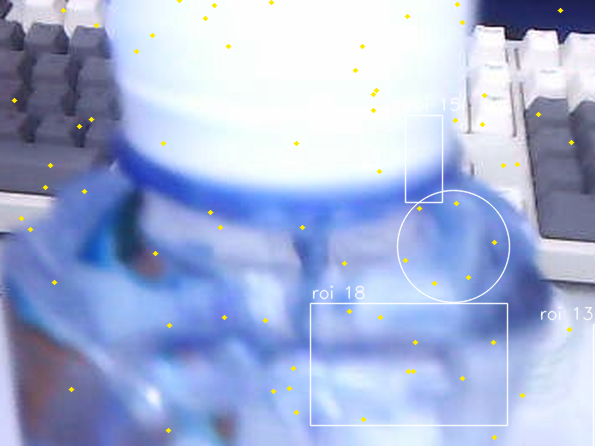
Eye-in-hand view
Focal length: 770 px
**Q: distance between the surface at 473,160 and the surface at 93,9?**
Approximately 191 mm.

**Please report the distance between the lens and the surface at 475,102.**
Approximately 333 mm.

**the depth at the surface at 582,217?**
Approximately 284 mm.

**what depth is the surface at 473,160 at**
Approximately 309 mm.

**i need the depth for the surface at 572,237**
Approximately 281 mm.

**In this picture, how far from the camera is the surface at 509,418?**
Approximately 245 mm.

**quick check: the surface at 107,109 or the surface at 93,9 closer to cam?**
The surface at 107,109.

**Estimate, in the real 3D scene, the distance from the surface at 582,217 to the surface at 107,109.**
Approximately 192 mm.

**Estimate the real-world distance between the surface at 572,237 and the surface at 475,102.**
Approximately 81 mm.

